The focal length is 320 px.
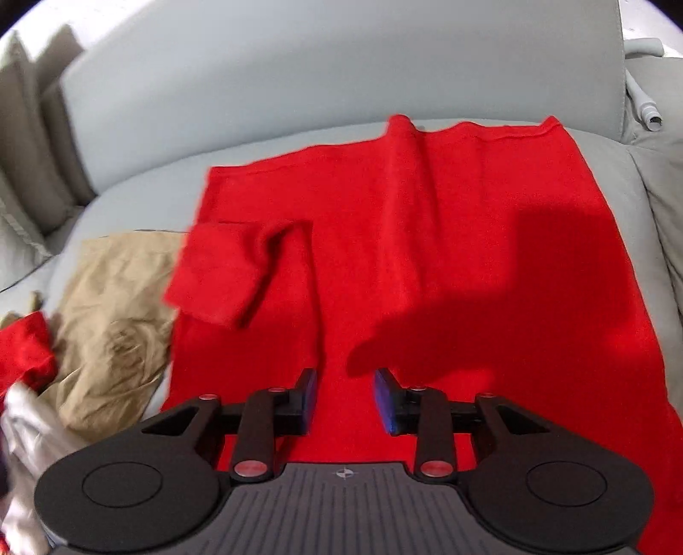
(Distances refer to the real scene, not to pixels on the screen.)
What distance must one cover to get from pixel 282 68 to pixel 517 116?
27.7 cm

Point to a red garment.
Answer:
[427, 239]

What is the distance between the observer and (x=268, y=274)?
0.817ft

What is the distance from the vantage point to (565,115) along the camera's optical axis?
0.861ft

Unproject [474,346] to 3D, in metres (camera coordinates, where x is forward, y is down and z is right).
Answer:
(0.188, 0.031, 0.080)

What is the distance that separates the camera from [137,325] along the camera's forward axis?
23.0cm

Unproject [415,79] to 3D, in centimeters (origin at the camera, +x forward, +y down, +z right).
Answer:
(28.3, -24.1, 7.5)

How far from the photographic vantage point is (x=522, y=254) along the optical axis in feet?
0.70

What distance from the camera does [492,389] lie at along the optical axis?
0.571 feet

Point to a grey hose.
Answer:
[645,111]

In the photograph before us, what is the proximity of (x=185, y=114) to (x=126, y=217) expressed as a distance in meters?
0.16

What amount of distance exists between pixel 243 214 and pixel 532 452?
0.947 feet

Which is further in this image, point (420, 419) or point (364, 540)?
point (420, 419)

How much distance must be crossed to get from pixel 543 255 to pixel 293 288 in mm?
194

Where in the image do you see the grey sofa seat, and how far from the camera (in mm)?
(141, 192), 376 mm

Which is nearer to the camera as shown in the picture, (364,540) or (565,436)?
(364,540)

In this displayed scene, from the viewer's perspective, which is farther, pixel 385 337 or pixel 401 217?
pixel 401 217

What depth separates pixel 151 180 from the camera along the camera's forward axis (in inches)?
15.14

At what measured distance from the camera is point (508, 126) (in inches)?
10.95

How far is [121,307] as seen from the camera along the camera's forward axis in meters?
0.24
